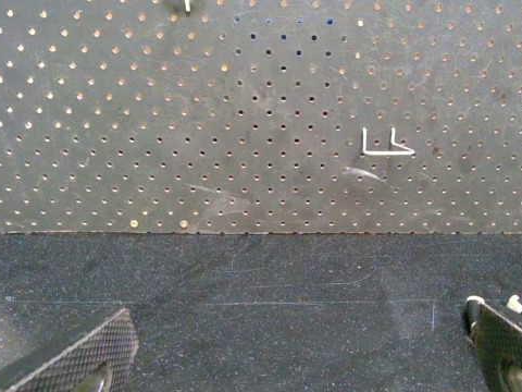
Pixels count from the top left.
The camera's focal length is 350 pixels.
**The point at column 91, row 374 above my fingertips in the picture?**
no

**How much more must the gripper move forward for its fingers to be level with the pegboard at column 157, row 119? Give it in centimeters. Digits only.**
23.9

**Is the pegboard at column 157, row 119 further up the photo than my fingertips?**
yes

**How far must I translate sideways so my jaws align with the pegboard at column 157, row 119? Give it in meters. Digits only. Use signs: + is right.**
-0.143

